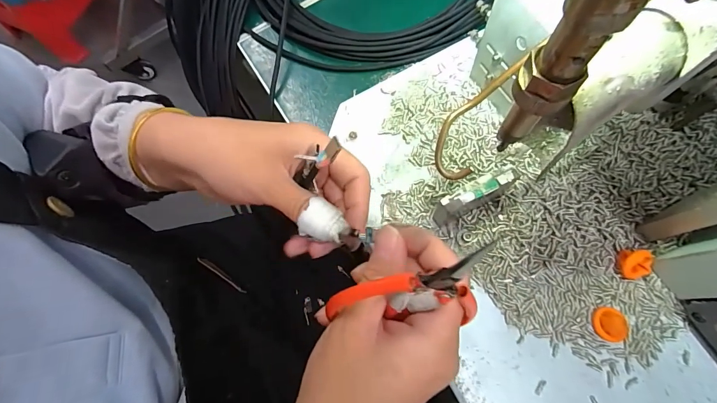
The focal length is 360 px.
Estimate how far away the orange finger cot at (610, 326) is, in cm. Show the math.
Edges: (591, 324), (628, 324)
True size ≈ 2.2 cm
Apparent size = 628 − 591 = 37 px
Distance from the camera = focal length × true size / apparent size = 360 × 2.2 / 37 = 21.4 cm
